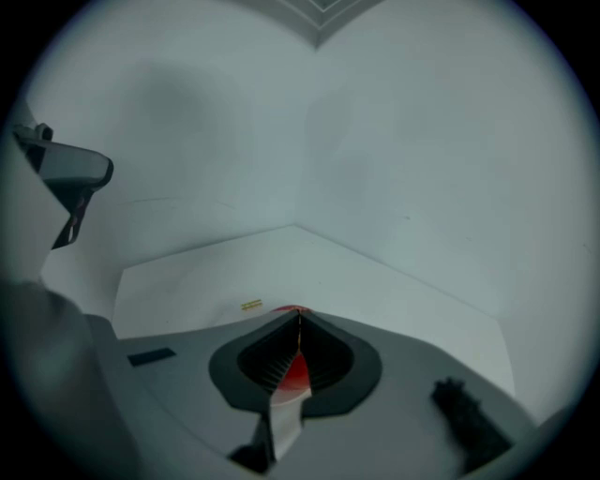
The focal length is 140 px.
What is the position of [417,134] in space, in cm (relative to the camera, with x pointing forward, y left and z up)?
(24.9, -29.4, 26.7)

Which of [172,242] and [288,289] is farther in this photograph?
[172,242]

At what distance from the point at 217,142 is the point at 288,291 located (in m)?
0.42

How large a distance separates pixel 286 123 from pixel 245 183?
266 mm

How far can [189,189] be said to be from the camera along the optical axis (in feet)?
1.00

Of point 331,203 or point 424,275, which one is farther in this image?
point 331,203

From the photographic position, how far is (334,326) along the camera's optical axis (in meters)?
0.08

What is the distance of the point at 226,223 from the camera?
0.41m

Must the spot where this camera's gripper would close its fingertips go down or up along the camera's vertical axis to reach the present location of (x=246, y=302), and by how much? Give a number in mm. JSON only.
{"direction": "down", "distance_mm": 58}

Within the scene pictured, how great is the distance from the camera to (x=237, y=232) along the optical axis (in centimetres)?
45.3

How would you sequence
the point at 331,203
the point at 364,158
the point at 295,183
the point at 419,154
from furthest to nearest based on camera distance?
the point at 295,183
the point at 331,203
the point at 364,158
the point at 419,154

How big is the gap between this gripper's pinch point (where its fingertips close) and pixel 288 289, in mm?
171

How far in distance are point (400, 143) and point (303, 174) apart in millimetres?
354

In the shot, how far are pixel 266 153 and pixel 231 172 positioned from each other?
137 mm

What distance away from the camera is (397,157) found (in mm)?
303

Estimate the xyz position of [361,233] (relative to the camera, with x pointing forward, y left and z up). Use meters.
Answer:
(0.425, -0.188, 0.018)

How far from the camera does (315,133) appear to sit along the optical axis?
0.45 m

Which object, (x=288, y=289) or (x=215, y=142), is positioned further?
(x=215, y=142)

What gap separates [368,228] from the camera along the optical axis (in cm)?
40.4

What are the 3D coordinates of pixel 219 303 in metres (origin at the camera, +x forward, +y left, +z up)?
(0.215, 0.143, -0.111)

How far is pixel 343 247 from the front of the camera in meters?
0.45

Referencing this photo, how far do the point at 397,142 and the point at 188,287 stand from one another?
1.957ft

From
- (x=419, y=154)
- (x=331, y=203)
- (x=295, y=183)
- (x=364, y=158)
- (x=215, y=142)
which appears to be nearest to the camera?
(x=419, y=154)

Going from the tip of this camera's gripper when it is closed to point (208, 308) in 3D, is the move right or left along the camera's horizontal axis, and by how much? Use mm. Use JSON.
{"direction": "left", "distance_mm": 150}

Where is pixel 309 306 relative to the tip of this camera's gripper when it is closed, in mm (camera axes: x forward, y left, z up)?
(132, -22, -66)

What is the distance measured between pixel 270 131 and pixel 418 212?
0.50 metres

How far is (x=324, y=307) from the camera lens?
23.6 centimetres
